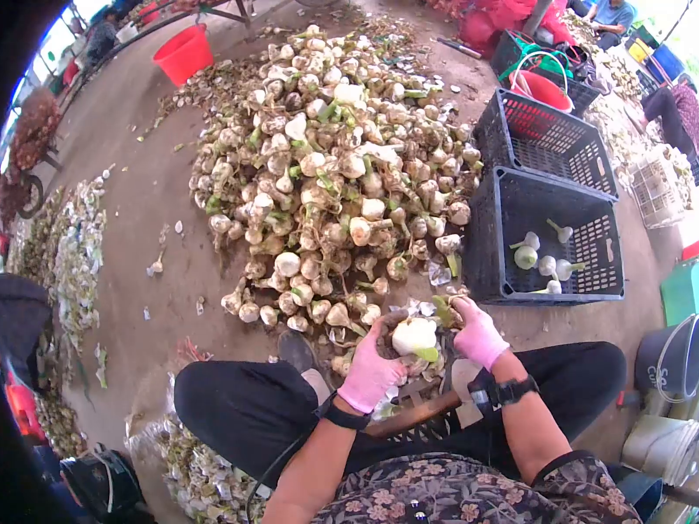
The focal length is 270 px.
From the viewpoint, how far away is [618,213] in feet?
2.404

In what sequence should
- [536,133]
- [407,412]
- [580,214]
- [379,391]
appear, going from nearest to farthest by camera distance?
[379,391], [407,412], [580,214], [536,133]

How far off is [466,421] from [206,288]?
2.696ft

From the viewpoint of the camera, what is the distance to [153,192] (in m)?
0.824

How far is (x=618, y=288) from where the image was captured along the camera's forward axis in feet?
1.429

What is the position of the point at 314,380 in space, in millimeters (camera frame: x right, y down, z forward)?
(-85, 261, 553)

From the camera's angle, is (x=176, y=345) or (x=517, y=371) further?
(x=176, y=345)

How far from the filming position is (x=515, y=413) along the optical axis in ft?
0.917

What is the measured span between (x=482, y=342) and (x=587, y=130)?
0.883 metres

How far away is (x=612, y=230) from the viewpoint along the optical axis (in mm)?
473

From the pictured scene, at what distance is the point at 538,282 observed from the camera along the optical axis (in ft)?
2.094

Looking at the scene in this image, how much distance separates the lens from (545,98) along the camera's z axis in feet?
2.114

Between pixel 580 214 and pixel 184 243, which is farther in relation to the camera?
pixel 184 243

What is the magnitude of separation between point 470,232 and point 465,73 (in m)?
0.773

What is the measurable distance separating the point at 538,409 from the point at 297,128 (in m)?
0.731

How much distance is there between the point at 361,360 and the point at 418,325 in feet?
0.292

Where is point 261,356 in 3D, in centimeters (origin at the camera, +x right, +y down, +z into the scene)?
(-24.8, 25.8, 68.1)

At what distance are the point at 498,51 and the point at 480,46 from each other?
0.135 metres

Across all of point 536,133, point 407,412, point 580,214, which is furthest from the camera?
point 536,133

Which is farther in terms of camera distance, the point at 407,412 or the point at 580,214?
the point at 580,214

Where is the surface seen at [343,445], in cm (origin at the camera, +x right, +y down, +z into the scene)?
(-1.7, 23.9, 29.1)

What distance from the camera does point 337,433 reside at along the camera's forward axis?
290 mm

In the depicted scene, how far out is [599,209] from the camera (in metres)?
0.511
